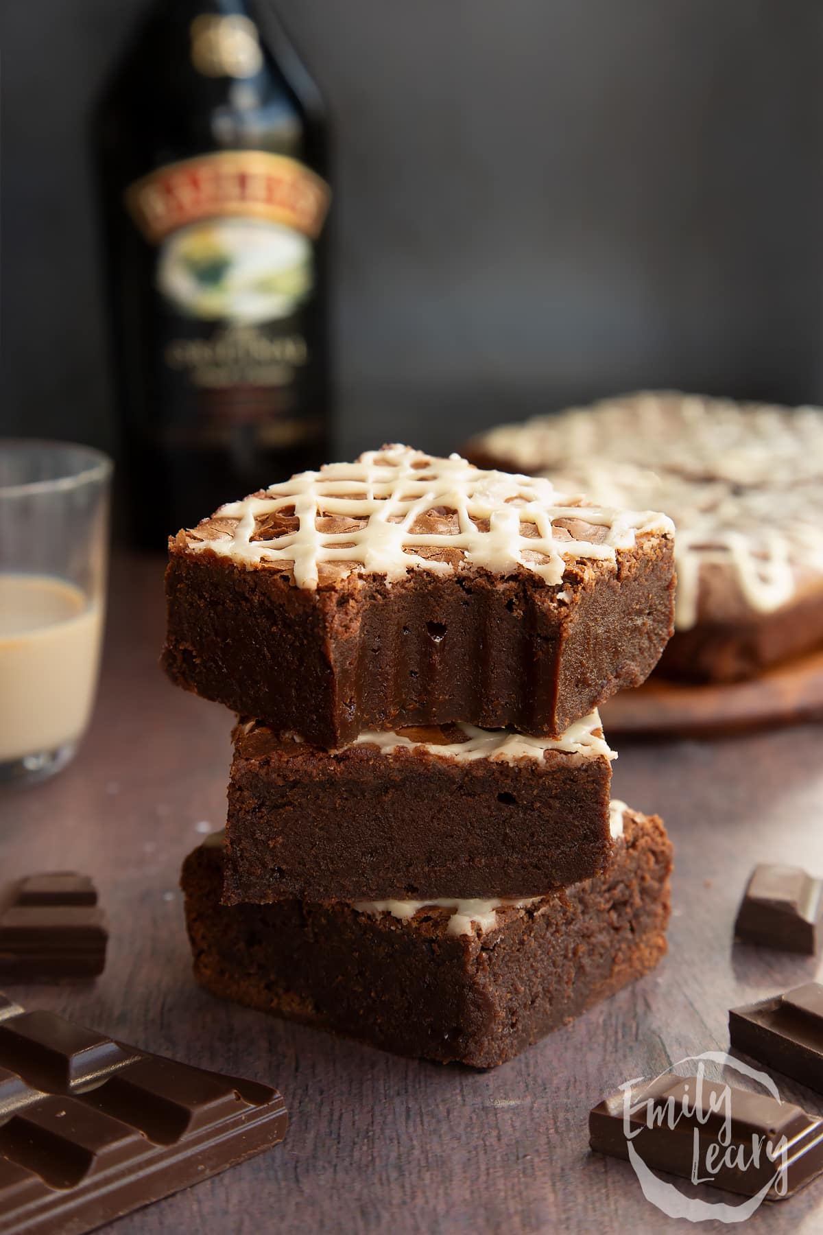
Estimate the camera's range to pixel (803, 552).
about 18.5 inches

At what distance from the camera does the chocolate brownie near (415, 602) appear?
about 12.6 inches

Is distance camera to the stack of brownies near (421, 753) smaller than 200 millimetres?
no

